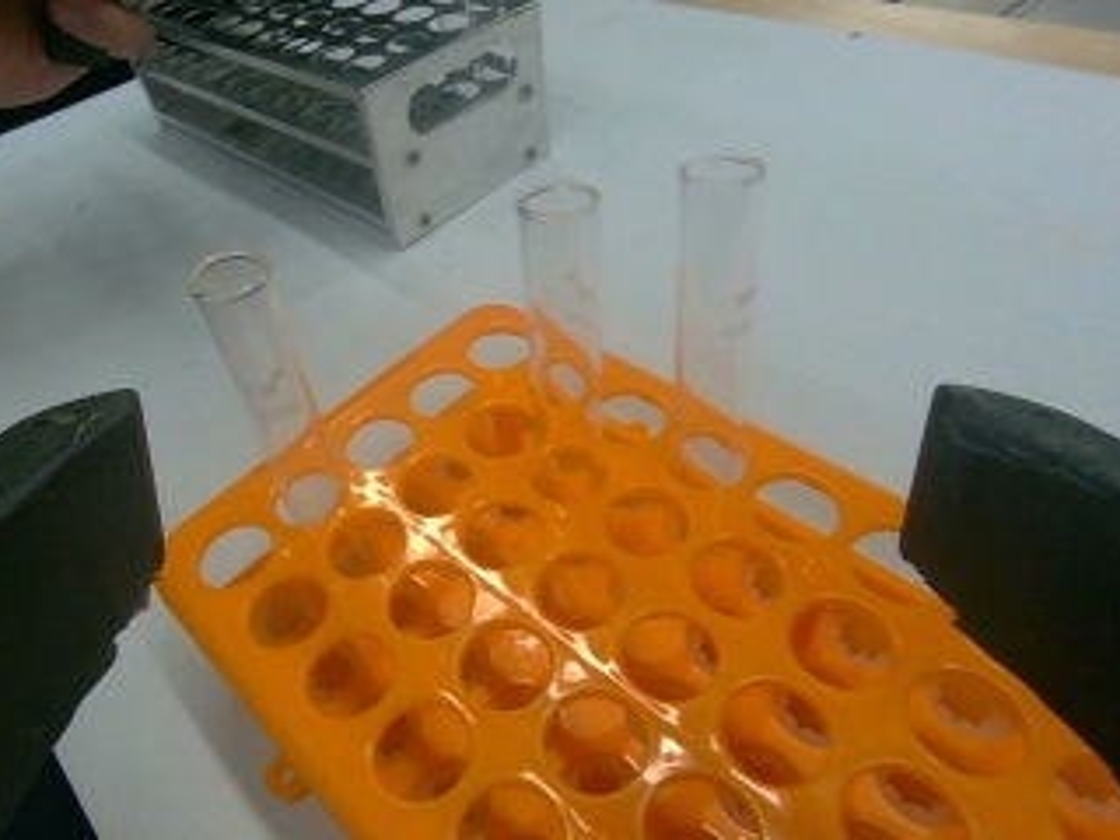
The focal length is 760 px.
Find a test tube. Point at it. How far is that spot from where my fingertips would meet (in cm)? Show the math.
Where the fingertips would meet: pixel (535, 464), depth ~ 11.2 cm
Test tube: pixel (232, 288), depth ~ 13.6 cm
Forward = object depth - fingertip depth = 13.6 - 11.2 = 2.4 cm
Right of the fingertips ~ -5.2 cm
Down from the fingertips ~ -3.0 cm
Total distance = sqrt(forward**2 + right**2 + down**2) = sqrt(2.4**2 + (-5.2)**2 + (-3.0)**2) = 6.5 cm
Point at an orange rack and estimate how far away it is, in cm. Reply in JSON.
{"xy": [638, 659], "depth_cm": 14.8}
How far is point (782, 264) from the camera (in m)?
0.297
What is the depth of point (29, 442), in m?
0.074
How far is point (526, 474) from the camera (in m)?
0.181
